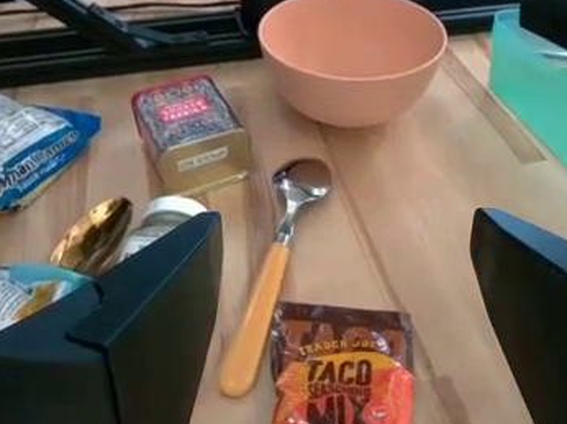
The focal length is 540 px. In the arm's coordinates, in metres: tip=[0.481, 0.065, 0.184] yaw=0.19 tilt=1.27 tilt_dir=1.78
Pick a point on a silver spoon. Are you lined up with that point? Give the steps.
Silver spoon: pixel (302, 177)
Where the gripper would land, going straight down: below the image
Error right in the image ≈ -0.026 m
Error up in the image ≈ 0.222 m
Image right, in the arm's axes = (cos(yaw), sin(yaw)) = (cos(0.19), sin(0.19)) = (0.982, 0.189)
Image up, in the arm's axes = (-sin(yaw), cos(yaw)) = (-0.189, 0.982)
Move = error right * image right + error up * image up = -0.026 * (0.982, 0.189) + 0.222 * (-0.189, 0.982) = (-0.067, 0.213) m
Goal = tip + move = (0.481, 0.065) + (-0.067, 0.213) = (0.414, 0.278) m
Distance to move = sqrt((-0.067)^2 + 0.213^2) = 0.223 m
Lined up (within 0.02 m)? 0.223 >= 0.02, so no
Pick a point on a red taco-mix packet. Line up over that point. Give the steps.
Red taco-mix packet: pixel (341, 347)
Where the gripper would land, going straight down: below the image
Error right in the image ≈ -0.002 m
Error up in the image ≈ 0.088 m
Image right, in the arm's axes = (cos(yaw), sin(yaw)) = (cos(0.19), sin(0.19)) = (0.982, 0.189)
Image up, in the arm's axes = (-sin(yaw), cos(yaw)) = (-0.189, 0.982)
Move = error right * image right + error up * image up = -0.002 * (0.982, 0.189) + 0.088 * (-0.189, 0.982) = (-0.019, 0.086) m
Goal = tip + move = (0.481, 0.065) + (-0.019, 0.086) = (0.462, 0.151) m
Distance to move = sqrt((-0.019)^2 + 0.086^2) = 0.088 m
Lined up before the move (within 0.02 m)? 0.088 >= 0.02, so no
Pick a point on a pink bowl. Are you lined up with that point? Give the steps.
Pink bowl: pixel (353, 45)
Where the gripper would land, going straight down: below the image
Error right in the image ≈ 0.020 m
Error up in the image ≈ 0.367 m
Image right, in the arm's axes = (cos(yaw), sin(yaw)) = (cos(0.19), sin(0.19)) = (0.982, 0.189)
Image up, in the arm's axes = (-sin(yaw), cos(yaw)) = (-0.189, 0.982)
Move = error right * image right + error up * image up = 0.020 * (0.982, 0.189) + 0.367 * (-0.189, 0.982) = (-0.050, 0.364) m
Goal = tip + move = (0.481, 0.065) + (-0.050, 0.364) = (0.431, 0.429) m
Distance to move = sqrt((-0.050)^2 + 0.364^2) = 0.367 m
Lined up (within 0.02 m)? 0.367 >= 0.02, so no
